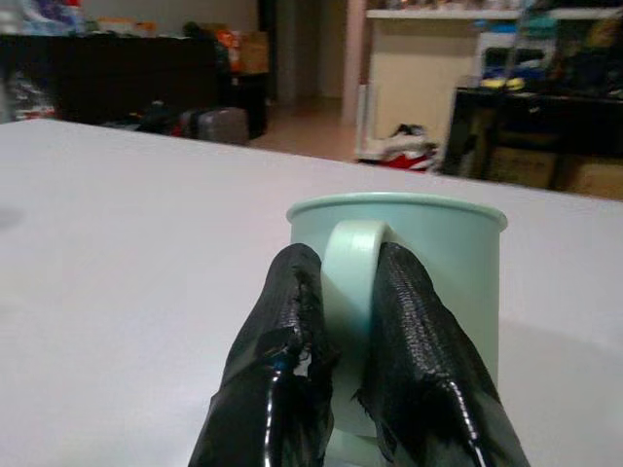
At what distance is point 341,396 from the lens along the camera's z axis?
0.270 feet

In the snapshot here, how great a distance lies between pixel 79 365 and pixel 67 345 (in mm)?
19

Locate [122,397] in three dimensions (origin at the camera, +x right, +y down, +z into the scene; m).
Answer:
(-0.085, 0.075, 0.178)

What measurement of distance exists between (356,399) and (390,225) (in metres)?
0.046

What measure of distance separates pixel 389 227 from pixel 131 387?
151mm

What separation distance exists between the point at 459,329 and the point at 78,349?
0.677 ft

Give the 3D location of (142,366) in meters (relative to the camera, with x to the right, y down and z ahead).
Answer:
(-0.083, 0.067, 0.195)

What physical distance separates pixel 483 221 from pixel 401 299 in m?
0.062

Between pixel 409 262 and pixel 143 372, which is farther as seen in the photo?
pixel 143 372

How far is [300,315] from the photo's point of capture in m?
0.065

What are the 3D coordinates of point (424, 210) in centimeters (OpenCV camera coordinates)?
(3.2, -0.5, 11.0)

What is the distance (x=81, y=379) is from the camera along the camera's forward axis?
0.614 feet

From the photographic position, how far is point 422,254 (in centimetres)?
10.7

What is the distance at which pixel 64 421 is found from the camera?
0.167 m

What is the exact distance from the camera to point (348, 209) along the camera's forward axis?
0.114m

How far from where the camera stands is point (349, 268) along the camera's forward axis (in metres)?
0.082

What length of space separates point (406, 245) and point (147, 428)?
0.442ft

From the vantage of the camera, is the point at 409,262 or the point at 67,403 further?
the point at 67,403

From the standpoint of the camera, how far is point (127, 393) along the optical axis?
7.09 inches

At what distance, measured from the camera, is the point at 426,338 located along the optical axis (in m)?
0.063
